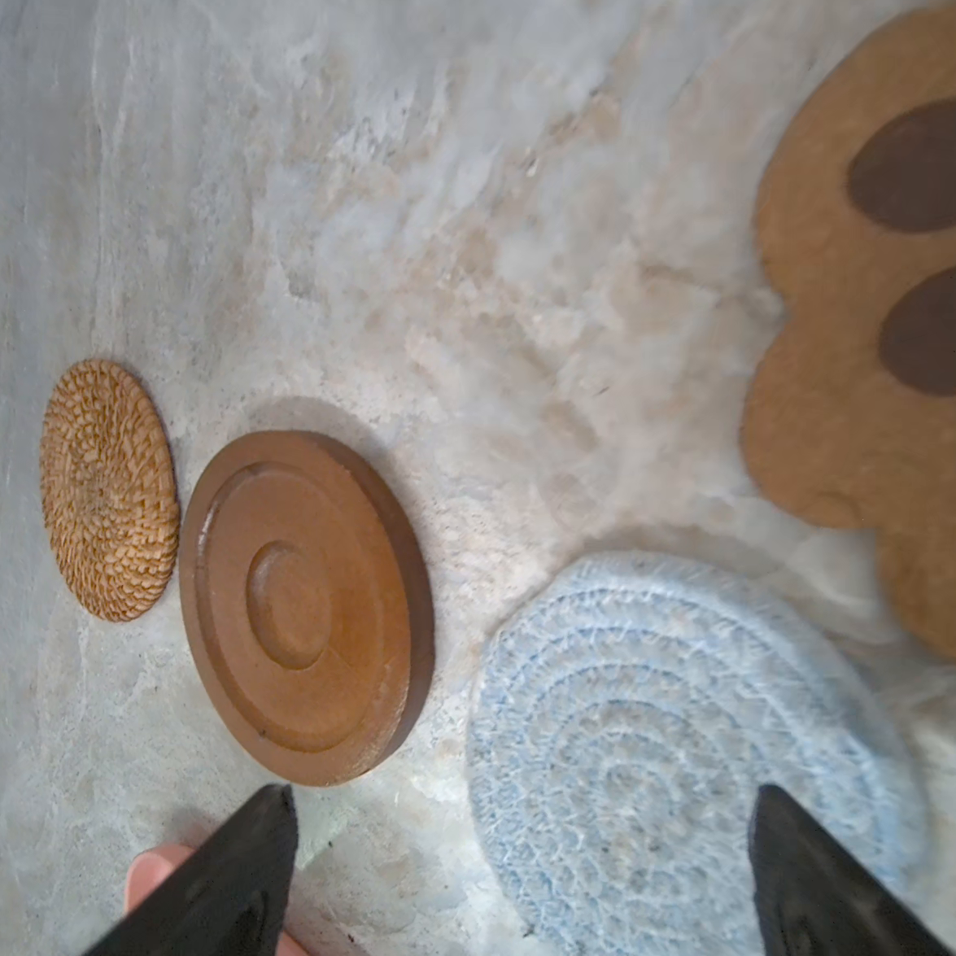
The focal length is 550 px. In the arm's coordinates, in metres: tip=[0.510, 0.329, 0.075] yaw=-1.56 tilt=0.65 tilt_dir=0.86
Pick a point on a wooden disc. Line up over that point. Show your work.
Wooden disc: at (306, 598)
Where the gripper would land: (595, 717)
Offset right in the image: about -0.099 m
Offset up in the image: about 0.017 m
Image right, in the arm's axes = (cos(yaw), sin(yaw)) = (cos(-1.56), sin(-1.56)) = (0.011, -1.000)
Image up, in the arm's axes = (-sin(yaw), cos(yaw)) = (1.000, 0.011)
Move = offset right * image right + offset up * image up = -0.099 * (0.011, -1.000) + 0.017 * (1.000, 0.011) = (0.016, 0.099) m
Target = tip + move = (0.510, 0.329) + (0.016, 0.099) = (0.526, 0.428) m
Distance to move = sqrt(0.016^2 + 0.099^2) = 0.100 m
Already lined up (within 0.02 m)? 0.100 >= 0.02, so no
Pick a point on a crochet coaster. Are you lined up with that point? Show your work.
Crochet coaster: at (664, 693)
Where the gripper would land: (595, 717)
Offset right in the image: about 0.017 m
Offset up in the image: about 0.008 m
Image right, in the arm's axes = (cos(yaw), sin(yaw)) = (cos(-1.56), sin(-1.56)) = (0.011, -1.000)
Image up, in the arm's axes = (-sin(yaw), cos(yaw)) = (1.000, 0.011)
Move = offset right * image right + offset up * image up = 0.017 * (0.011, -1.000) + 0.008 * (1.000, 0.011) = (0.008, -0.017) m
Target = tip + move = (0.510, 0.329) + (0.008, -0.017) = (0.518, 0.312) m
Distance to move = sqrt(0.008^2 + (-0.017)^2) = 0.019 m
Lined up (within 0.02 m)? 0.019 < 0.02, so yes
